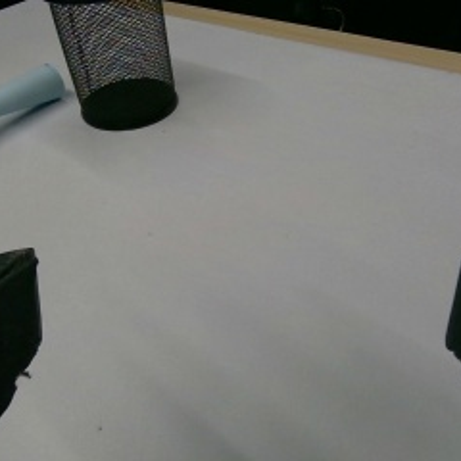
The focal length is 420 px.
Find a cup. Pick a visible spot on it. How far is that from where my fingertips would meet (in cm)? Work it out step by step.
Where the fingertips would meet: pixel (233, 262), depth ≈ 11.2 cm
Cup: pixel (112, 35), depth ≈ 28.4 cm
Forward = object depth - fingertip depth = 28.4 - 11.2 = 17.2 cm
Right of the fingertips ≈ -6.9 cm
Down from the fingertips ≈ -14.3 cm
Distance = √(forward² + right² + down²) = √(17.2² + (-6.9)² + (-14.3)²) = 23.4 cm
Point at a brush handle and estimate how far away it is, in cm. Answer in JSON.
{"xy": [35, 89], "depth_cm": 35.6}
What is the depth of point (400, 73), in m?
0.352
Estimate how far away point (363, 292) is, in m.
0.199
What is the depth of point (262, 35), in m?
0.442
